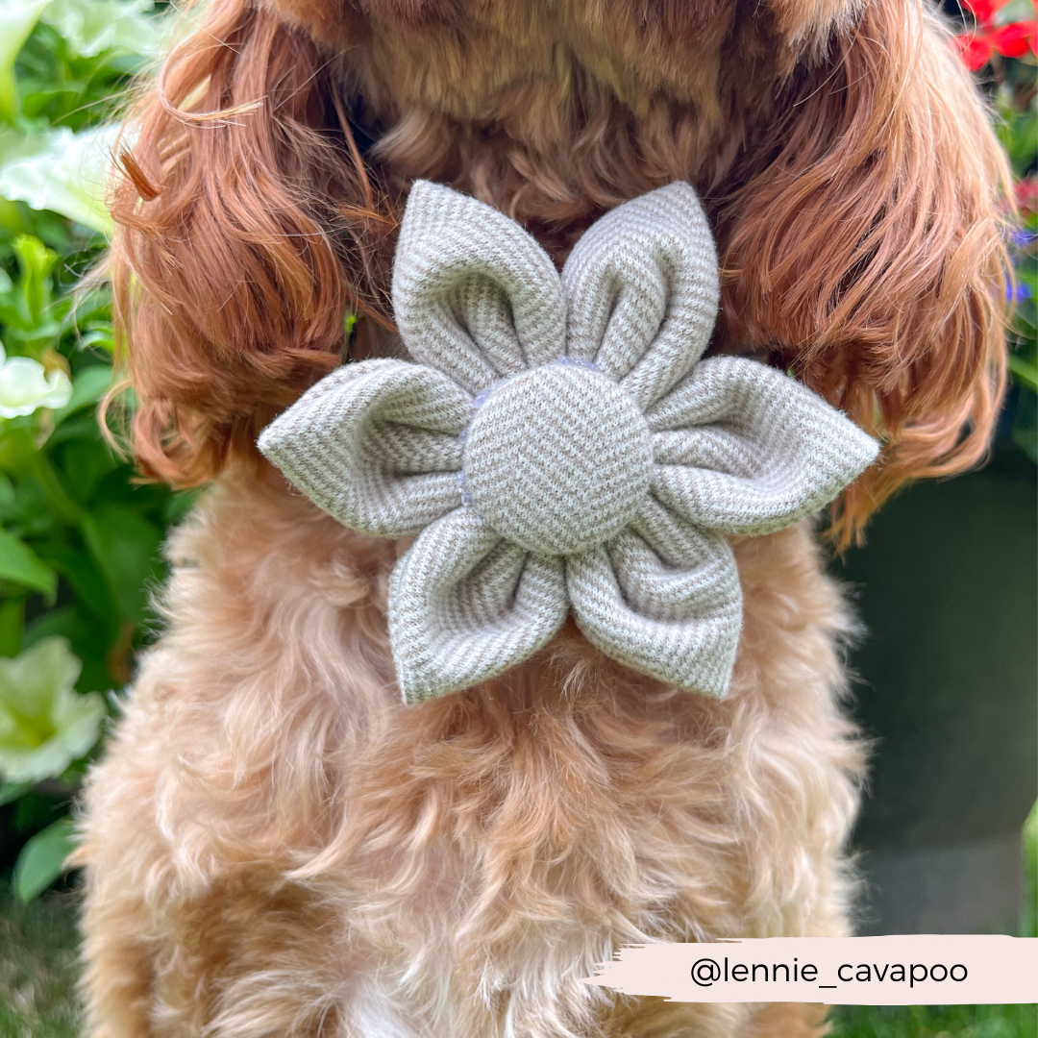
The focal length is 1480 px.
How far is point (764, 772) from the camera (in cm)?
30.4
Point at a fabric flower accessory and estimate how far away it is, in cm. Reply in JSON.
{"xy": [561, 448], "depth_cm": 26.8}
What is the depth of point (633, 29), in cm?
25.5
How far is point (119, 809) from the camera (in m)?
0.314
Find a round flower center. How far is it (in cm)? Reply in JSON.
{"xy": [557, 458], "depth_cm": 26.8}
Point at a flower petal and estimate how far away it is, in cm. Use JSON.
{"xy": [644, 292], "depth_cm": 27.4}
